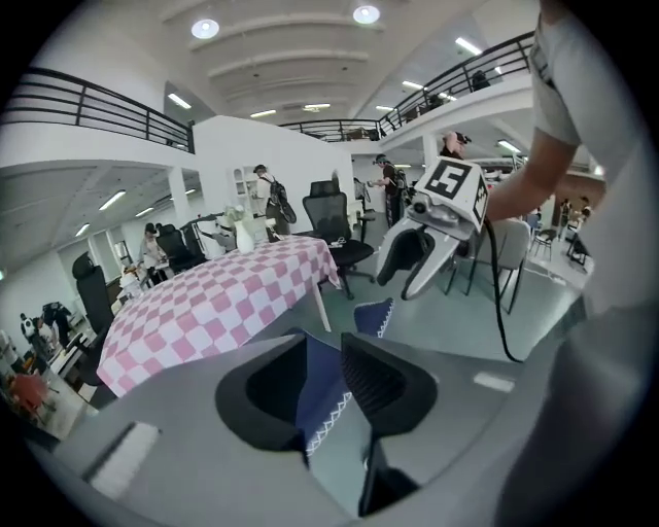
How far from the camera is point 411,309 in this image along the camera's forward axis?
123.7cm

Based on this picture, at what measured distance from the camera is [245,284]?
22.08 inches

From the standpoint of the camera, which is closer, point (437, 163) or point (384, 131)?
point (437, 163)

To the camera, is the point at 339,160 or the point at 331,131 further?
the point at 331,131

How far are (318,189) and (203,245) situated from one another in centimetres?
236.9

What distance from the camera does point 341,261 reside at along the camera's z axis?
4.607 ft

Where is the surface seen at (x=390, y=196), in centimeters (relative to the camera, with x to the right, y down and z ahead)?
(127.4, -123.3, 267.3)

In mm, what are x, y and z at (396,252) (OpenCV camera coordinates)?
(110, -13, 219)

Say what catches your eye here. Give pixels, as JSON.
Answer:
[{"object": "backrest", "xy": [319, 387]}]

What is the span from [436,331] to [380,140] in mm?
5945

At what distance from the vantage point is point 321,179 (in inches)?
132.57

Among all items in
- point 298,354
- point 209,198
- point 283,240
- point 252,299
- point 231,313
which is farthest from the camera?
point 209,198

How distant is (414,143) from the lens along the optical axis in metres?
3.460

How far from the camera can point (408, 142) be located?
3458mm

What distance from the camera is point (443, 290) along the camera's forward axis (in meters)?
1.330

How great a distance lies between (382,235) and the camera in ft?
11.071

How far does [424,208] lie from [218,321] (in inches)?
26.51

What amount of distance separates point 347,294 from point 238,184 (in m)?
2.902
